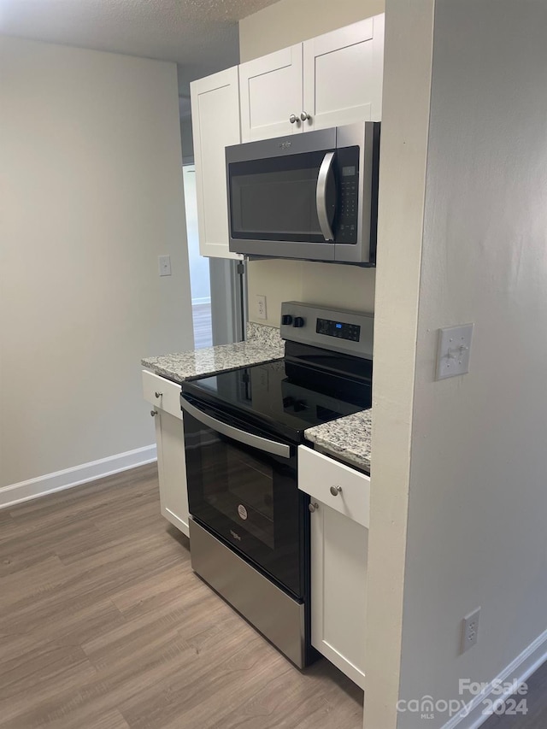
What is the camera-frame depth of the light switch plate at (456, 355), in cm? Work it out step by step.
Edges: (456, 325), (451, 378)
True span parallel to the image plane ~ 12.0 cm
Span in the image = sqrt((456 - 451)**2 + (378 - 325)**2) = 53 px
Focal length ~ 540 px
Distance from the camera = focal length * true span / span in the image = 540 * 12.0 / 53 = 122.3 cm
